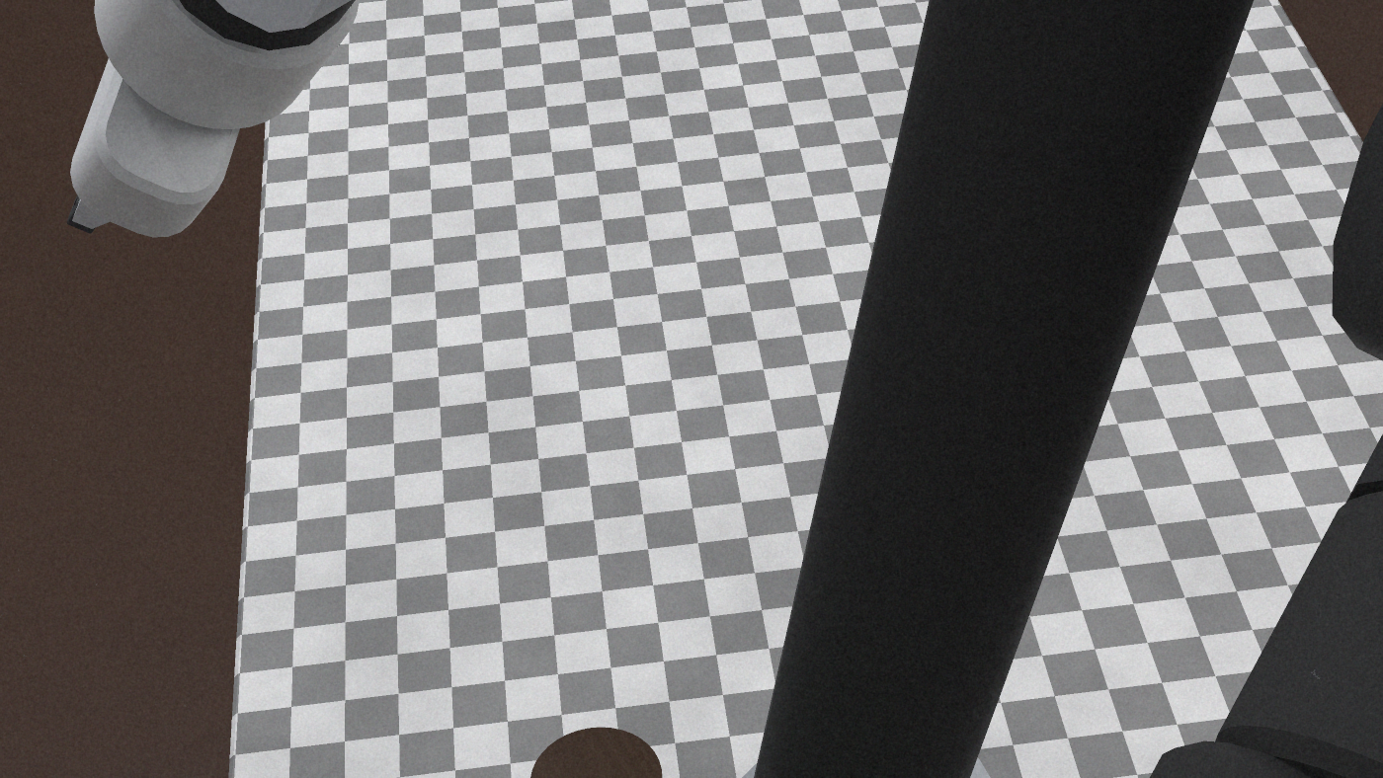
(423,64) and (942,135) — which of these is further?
(423,64)

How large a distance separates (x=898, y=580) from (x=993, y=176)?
13.5cm

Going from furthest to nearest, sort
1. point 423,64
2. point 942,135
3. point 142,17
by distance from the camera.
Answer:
point 423,64 > point 142,17 > point 942,135

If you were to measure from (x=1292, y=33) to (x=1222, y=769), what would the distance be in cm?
100.7

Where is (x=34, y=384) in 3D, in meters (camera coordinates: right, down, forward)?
(-0.651, -0.004, 2.201)

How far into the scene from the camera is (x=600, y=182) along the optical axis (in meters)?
1.189

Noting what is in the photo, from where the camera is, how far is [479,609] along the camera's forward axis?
0.958 metres

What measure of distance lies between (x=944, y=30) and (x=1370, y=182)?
0.105 meters

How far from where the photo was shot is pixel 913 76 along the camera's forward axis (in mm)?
467

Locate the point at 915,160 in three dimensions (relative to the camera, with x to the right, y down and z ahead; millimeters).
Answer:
(47, -48, 464)

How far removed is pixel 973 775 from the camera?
2.281 feet

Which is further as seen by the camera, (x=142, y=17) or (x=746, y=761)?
(x=746, y=761)

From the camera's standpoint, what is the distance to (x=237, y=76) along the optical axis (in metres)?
0.666

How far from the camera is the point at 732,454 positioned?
102.3cm

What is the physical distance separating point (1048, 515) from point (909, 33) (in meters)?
0.788

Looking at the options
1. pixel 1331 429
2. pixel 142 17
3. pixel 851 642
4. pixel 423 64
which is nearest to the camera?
pixel 851 642

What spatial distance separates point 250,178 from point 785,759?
1.917 metres

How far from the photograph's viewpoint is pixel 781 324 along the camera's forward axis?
1092 mm

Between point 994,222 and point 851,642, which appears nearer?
point 994,222

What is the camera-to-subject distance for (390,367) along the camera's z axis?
3.553 ft

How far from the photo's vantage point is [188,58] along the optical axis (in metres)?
0.662

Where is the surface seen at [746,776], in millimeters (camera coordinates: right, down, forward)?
(18, 124, 711)

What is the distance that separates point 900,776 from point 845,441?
12.0 centimetres
